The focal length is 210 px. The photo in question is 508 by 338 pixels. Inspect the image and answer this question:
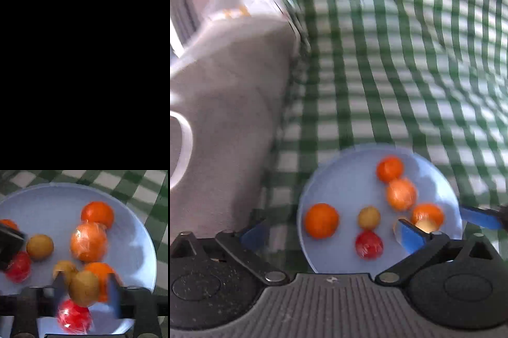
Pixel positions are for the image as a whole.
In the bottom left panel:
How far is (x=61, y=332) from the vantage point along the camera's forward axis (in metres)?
0.173

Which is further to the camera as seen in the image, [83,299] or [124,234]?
[124,234]

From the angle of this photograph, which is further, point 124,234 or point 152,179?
point 152,179

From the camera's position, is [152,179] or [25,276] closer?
[25,276]

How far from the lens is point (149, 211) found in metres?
0.265

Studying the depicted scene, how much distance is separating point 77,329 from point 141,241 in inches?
4.42

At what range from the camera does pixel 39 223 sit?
237 millimetres

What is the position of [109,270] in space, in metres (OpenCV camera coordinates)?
(0.021, 0.014, 0.179)

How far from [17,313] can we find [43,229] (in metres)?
0.167

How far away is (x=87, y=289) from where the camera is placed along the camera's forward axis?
0.430 feet

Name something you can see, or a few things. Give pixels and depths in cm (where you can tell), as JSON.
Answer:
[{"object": "large orange", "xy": [8, 224]}, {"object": "yellowish-brown fruit", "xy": [84, 288], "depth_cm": 13.1}, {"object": "red fruit", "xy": [74, 316], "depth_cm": 16.8}]

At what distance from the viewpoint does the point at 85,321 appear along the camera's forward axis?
0.169m

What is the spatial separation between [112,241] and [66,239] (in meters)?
0.050

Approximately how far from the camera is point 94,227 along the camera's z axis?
0.664 feet

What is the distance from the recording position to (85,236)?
199 millimetres

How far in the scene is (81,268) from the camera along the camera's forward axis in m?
0.213

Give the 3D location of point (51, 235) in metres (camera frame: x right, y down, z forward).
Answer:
(-0.036, -0.020, 0.231)

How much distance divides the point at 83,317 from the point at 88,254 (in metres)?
0.060
